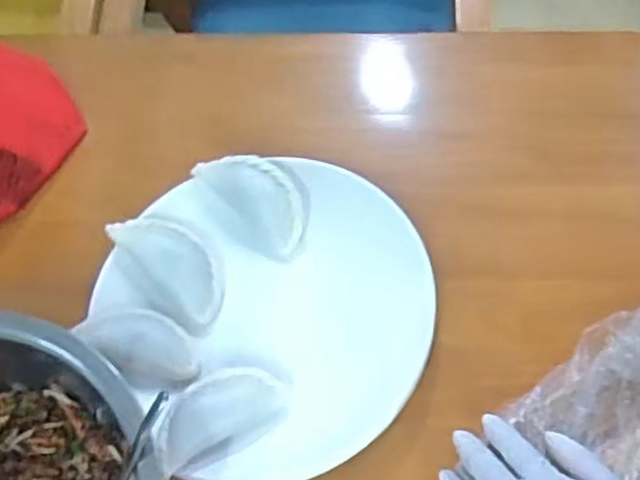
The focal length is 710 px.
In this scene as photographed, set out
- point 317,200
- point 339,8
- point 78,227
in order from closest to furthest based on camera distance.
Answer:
point 317,200 < point 78,227 < point 339,8

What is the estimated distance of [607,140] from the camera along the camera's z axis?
0.68 meters

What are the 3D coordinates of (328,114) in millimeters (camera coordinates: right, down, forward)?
(12, -129, 741)

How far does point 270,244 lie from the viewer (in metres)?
0.66

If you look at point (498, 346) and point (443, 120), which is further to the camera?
point (443, 120)

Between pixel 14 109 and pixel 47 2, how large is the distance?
0.68 m

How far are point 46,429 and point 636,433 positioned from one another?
45.6cm

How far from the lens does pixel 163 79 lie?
2.559 ft

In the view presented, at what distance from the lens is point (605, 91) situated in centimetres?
70.4

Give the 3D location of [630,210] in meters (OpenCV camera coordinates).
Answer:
(0.298, -0.028, 0.644)

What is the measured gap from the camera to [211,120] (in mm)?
759

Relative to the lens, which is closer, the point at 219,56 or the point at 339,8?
the point at 219,56

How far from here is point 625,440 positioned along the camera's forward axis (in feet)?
1.65

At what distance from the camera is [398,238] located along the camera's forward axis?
657 millimetres

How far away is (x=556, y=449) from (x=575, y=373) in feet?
0.21

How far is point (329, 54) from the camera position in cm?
76.5

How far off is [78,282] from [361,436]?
0.995ft

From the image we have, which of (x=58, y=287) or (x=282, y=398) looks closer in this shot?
(x=282, y=398)

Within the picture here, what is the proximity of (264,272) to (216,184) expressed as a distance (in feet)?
0.31

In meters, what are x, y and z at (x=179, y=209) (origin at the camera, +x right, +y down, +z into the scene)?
(-0.123, -0.027, 0.680)

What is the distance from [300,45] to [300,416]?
39.4 centimetres

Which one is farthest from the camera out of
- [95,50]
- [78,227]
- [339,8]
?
[339,8]

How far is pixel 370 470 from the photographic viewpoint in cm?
57.8
